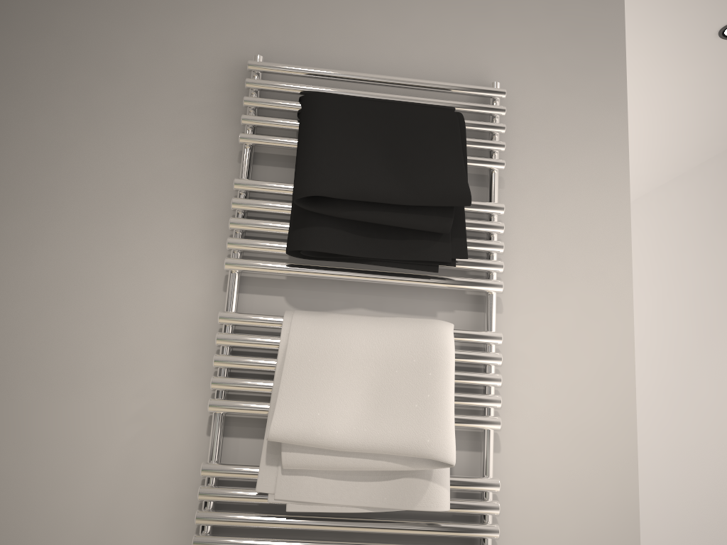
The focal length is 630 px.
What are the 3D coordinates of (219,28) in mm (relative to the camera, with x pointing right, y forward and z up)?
(-268, 1168, 414)

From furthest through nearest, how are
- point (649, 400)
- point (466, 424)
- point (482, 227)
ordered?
1. point (649, 400)
2. point (482, 227)
3. point (466, 424)

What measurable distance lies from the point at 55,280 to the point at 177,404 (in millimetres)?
289

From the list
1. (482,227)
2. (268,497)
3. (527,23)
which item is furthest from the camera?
(527,23)

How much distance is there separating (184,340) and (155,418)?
129mm

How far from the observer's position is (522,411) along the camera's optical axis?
108 centimetres

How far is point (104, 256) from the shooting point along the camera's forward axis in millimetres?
1058

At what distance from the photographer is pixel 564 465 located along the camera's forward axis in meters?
1.07

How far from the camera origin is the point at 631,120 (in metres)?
2.69

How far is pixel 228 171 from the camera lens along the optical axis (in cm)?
111

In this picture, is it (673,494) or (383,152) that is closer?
(383,152)

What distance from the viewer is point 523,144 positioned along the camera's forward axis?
3.88ft

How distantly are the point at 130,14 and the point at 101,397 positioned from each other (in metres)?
0.69

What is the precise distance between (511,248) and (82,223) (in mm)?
749

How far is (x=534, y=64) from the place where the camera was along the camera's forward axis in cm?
122

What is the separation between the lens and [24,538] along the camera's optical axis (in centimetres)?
96

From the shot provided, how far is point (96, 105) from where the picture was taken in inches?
43.7

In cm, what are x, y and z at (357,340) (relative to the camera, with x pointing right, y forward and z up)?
(-1, 99, -14)

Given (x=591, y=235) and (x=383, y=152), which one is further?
(x=591, y=235)

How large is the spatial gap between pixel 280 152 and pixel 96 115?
12.9 inches

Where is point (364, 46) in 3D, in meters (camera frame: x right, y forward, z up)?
(0.00, 1.19, 0.39)

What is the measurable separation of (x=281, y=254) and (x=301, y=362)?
0.19 meters

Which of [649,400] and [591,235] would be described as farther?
[649,400]
